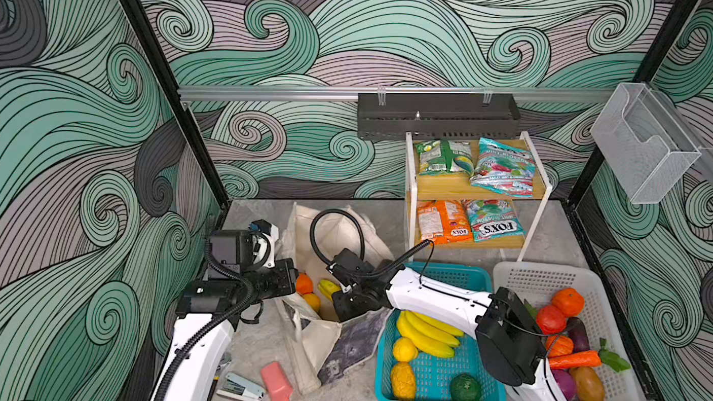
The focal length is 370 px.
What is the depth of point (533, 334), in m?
0.568
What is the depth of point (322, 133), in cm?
108.5
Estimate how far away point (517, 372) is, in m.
0.532
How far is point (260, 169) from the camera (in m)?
1.181
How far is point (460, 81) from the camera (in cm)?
96.1
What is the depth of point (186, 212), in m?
1.061
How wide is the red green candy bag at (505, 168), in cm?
11.7
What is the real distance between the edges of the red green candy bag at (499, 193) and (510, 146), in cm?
13.5
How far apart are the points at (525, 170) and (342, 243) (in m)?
0.454
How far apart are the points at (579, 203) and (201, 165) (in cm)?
123.4
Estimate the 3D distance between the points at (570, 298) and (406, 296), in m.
0.533
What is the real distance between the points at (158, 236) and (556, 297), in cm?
102.6
